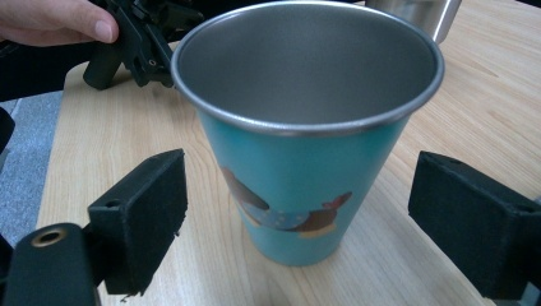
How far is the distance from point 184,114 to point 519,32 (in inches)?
15.84

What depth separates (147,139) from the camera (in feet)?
0.75

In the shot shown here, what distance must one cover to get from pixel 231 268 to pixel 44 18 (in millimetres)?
225

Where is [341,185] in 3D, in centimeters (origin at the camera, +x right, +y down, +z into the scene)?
(2.3, 1.0, 8.8)

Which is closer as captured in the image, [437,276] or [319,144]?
[319,144]

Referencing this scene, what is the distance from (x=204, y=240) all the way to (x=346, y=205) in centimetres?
9.8

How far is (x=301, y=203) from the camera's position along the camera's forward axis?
9.4 centimetres

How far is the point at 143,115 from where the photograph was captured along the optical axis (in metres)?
0.25

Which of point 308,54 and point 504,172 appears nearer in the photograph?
point 308,54

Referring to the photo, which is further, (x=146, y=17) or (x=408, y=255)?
(x=146, y=17)

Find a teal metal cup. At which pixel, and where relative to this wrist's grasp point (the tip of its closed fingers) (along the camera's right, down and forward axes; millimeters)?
(305, 137), offset (-1, -10, -48)

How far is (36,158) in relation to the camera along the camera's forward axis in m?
1.06

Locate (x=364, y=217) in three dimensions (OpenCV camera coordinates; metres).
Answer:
(0.058, 0.040, 0.171)

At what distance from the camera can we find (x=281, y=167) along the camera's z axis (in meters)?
0.08

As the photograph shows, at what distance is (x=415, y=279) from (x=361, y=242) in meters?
0.03

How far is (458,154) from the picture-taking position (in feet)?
0.66

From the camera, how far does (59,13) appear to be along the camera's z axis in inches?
7.83

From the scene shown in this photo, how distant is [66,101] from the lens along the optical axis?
274mm
